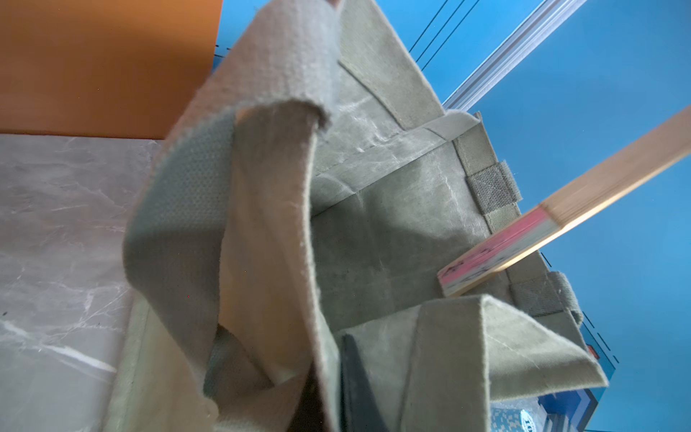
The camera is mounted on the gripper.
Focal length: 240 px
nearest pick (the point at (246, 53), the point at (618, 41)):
the point at (246, 53)
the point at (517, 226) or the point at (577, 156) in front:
the point at (517, 226)
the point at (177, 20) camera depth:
25.5 cm
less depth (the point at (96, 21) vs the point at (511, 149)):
the point at (96, 21)
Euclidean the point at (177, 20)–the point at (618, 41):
72.2 cm
